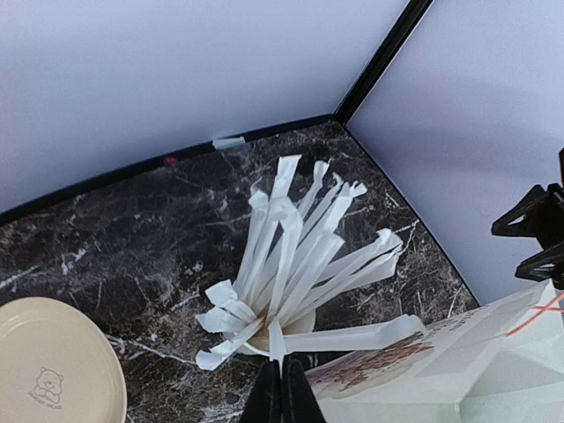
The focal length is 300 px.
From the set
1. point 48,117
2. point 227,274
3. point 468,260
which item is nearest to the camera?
point 48,117

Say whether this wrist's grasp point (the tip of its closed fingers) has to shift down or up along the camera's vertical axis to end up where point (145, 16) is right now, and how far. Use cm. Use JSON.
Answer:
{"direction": "up", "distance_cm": 26.5}

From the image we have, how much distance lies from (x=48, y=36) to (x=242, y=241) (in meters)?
0.356

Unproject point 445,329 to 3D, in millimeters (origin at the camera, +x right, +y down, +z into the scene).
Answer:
(163, 111, 242)

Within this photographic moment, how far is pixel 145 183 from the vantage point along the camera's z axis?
418 mm

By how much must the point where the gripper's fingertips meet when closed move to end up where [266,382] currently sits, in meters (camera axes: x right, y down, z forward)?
(-0.005, -0.007, -0.017)

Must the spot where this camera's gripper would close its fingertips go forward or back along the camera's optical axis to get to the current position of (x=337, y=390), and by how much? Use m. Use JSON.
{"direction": "forward", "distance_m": 0.111}

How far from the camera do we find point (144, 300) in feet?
1.098

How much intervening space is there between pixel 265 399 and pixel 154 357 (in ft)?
0.975

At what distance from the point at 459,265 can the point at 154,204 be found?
0.664m

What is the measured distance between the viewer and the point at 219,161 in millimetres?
488

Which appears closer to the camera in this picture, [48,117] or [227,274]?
[48,117]

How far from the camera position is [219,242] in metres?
0.413

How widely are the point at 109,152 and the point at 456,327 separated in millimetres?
479

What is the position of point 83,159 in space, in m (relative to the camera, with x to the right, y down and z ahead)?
(-0.271, -0.076, 0.366)

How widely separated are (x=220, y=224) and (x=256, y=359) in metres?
0.192

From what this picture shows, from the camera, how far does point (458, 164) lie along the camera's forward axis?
55.5cm

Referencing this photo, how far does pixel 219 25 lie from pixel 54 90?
0.215 m

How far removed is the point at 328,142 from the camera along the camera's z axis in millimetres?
620

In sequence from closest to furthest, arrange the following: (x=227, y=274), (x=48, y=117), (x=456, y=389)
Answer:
(x=456, y=389) < (x=48, y=117) < (x=227, y=274)

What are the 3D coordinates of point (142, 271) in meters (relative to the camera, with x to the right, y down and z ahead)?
(-0.166, 0.074, 0.351)

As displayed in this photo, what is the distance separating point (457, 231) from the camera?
0.605 metres

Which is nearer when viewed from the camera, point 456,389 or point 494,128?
point 456,389

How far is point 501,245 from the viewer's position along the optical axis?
1.718 feet

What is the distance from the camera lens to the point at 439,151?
0.581 meters

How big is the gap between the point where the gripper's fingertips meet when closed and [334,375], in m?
0.200
